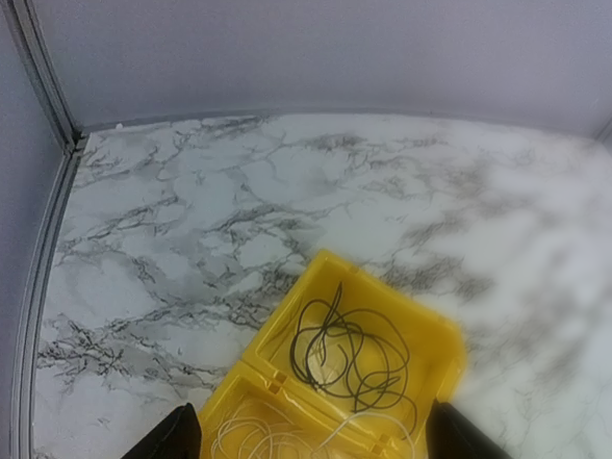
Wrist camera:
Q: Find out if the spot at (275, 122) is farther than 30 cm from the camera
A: Yes.
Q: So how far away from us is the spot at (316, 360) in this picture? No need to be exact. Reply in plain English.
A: It's 32 cm away.
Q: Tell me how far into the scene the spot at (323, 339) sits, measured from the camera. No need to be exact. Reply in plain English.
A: Roughly 33 cm from the viewpoint.
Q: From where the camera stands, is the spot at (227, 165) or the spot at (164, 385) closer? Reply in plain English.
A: The spot at (164, 385) is closer to the camera.
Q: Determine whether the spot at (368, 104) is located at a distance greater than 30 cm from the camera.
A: Yes.
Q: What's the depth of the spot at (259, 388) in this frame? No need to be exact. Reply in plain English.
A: Estimated at 24 cm.
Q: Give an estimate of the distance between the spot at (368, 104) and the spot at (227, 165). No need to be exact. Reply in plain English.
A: 27 cm or so.
